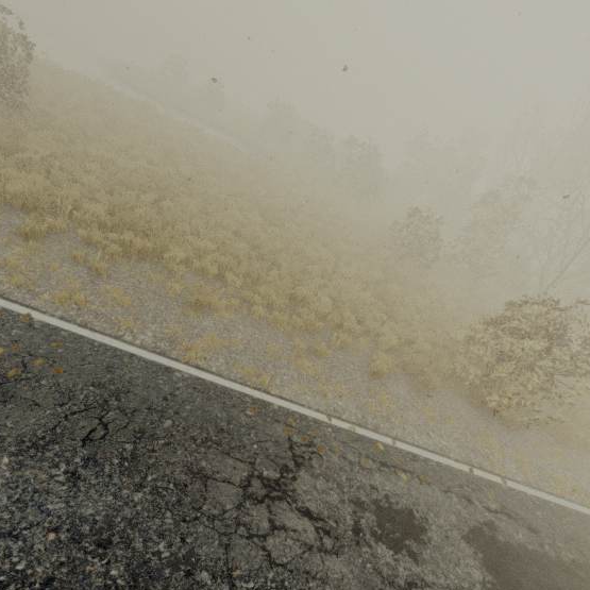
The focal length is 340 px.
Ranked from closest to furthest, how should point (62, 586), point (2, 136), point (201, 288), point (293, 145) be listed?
1. point (62, 586)
2. point (201, 288)
3. point (2, 136)
4. point (293, 145)

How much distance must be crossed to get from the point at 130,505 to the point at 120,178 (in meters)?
10.3

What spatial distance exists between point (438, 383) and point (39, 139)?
14.3 metres

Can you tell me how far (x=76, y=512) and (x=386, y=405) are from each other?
6.07 meters

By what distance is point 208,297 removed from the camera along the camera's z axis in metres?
7.95

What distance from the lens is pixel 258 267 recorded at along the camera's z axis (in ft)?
33.3

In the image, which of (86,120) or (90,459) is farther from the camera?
(86,120)

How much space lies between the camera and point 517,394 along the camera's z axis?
26.4 feet

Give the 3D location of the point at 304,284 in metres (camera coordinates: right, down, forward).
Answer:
(0.28, -0.32, 10.55)

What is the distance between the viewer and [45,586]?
3.10m

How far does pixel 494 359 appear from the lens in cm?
926

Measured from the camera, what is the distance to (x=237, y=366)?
6729mm

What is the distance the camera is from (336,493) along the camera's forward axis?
518cm

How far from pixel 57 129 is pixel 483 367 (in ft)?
56.4

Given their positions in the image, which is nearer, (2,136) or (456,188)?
(2,136)

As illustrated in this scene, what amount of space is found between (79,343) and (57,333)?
0.40 metres

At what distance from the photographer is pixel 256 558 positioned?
401cm

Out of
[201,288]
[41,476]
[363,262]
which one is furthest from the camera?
[363,262]

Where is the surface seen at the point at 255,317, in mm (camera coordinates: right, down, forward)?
(-977, 554, 8334)

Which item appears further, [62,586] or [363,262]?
[363,262]

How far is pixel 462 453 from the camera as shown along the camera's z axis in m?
7.39

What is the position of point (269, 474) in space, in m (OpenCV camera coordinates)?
(-0.38, 2.68, 4.98)
